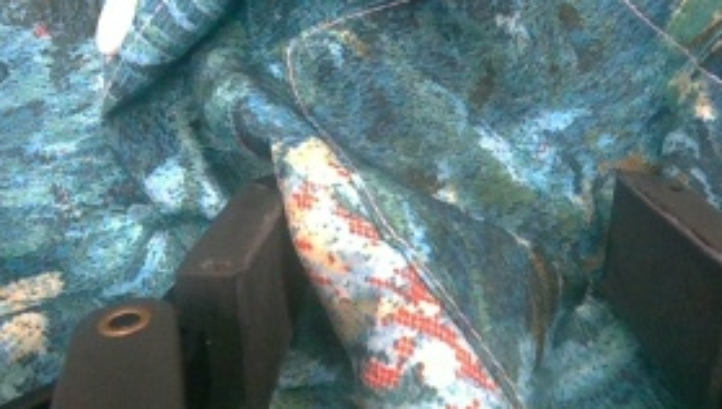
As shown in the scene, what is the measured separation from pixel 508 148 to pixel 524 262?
0.028m

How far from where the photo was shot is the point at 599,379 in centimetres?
8.7

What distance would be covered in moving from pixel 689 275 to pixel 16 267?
0.356 feet

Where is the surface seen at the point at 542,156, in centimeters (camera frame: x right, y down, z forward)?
(3.7, -1.0, 11.2)

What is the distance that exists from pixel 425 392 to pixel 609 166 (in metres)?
0.061

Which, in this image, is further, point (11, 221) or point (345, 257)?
point (11, 221)

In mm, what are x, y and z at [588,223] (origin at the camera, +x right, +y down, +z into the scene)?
(42, 4, 101)

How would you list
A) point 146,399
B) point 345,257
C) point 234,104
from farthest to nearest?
point 234,104, point 345,257, point 146,399

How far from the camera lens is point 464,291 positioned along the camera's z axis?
0.282ft

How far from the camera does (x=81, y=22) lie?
142mm

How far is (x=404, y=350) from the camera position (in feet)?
0.261

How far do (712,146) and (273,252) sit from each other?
0.278ft

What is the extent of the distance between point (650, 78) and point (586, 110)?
0.64 inches

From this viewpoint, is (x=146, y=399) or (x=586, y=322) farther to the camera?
(x=586, y=322)

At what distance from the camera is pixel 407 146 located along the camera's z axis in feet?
0.368

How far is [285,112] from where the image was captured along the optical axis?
0.105 meters

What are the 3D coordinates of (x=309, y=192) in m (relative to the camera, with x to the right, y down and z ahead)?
(-0.008, -0.002, 0.089)

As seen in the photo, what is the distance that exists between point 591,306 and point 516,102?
0.048 metres

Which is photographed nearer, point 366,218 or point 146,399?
point 146,399

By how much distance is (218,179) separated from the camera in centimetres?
10.9

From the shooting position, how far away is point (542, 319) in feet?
0.304

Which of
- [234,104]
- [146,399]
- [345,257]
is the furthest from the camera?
[234,104]

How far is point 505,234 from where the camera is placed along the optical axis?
99 millimetres
